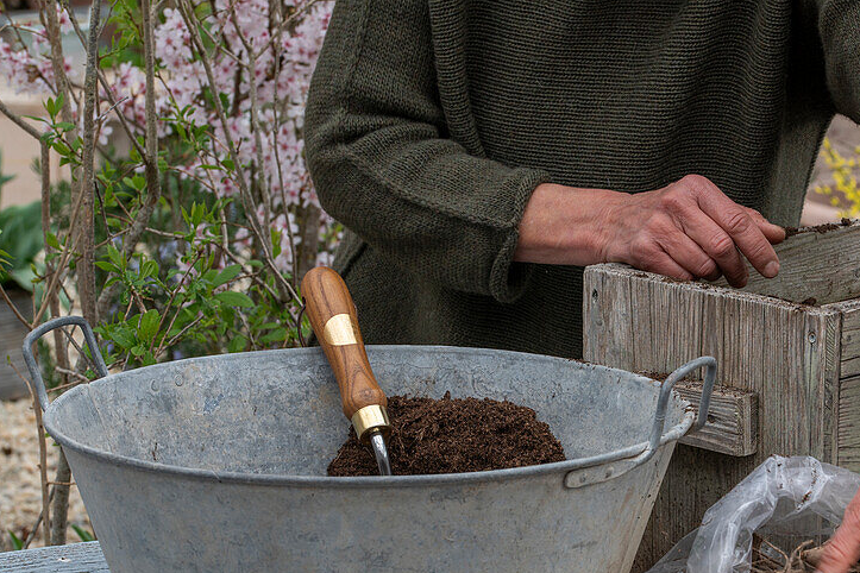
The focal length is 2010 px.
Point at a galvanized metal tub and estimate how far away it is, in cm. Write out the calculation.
Location: (361, 548)
Edge pixels: (94, 522), (633, 548)
Apparent size = sqrt((633 - 94)^2 + (548 - 522)^2) = 540 px
Physical size: about 32.1 cm
Distance from the camera = focal length * physical size / apparent size = 2010 * 32.1 / 540 = 119.5 cm
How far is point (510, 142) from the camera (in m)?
1.62
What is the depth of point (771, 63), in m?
1.55
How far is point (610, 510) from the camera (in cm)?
120.2
